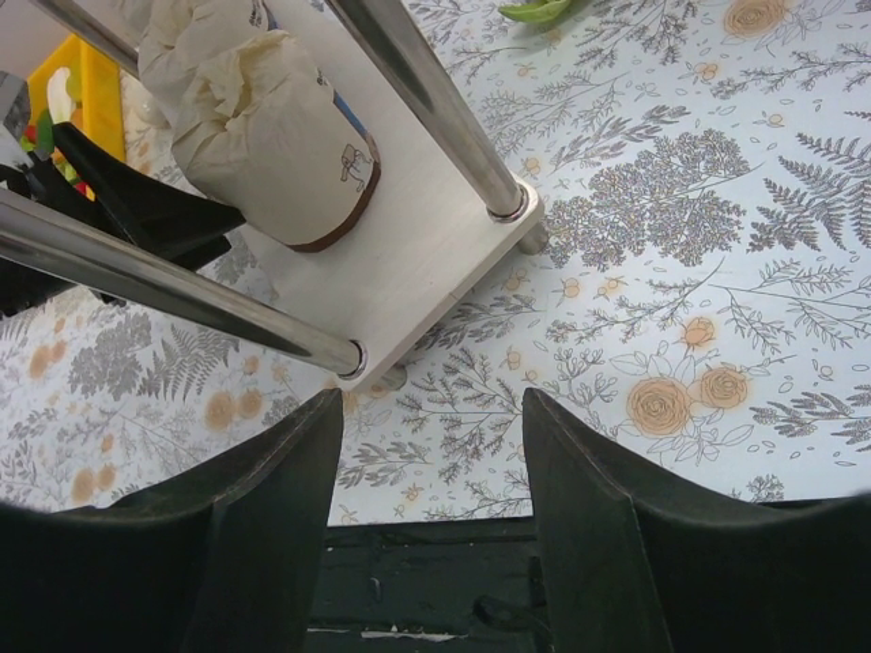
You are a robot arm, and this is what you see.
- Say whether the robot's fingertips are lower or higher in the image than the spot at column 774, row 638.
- Higher
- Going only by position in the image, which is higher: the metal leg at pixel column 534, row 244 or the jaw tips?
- The metal leg at pixel column 534, row 244
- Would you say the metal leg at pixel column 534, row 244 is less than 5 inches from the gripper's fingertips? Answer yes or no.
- No
